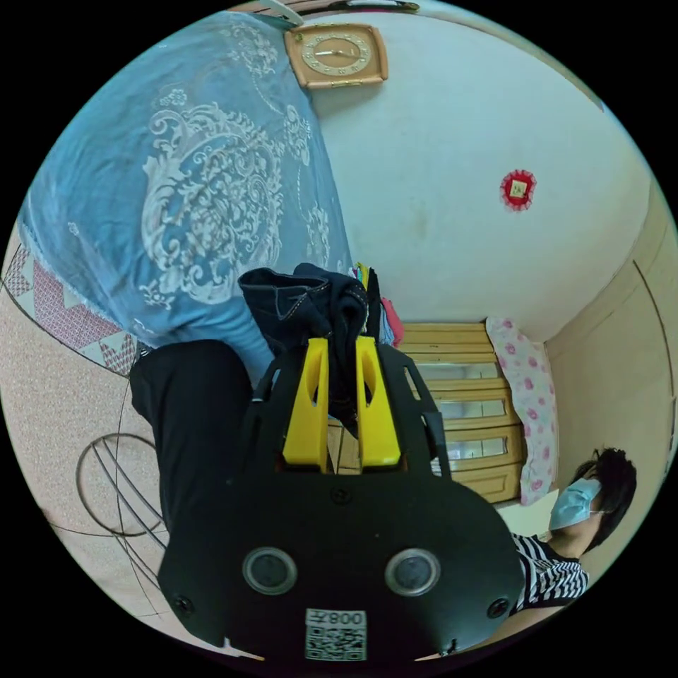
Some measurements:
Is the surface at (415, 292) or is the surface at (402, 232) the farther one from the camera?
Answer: surface at (415, 292)
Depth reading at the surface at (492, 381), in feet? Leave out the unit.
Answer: 6.4
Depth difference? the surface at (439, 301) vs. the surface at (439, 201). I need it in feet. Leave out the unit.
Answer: 3.4
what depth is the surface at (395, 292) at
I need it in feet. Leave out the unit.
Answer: 7.4
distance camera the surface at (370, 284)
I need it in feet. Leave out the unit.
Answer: 5.5
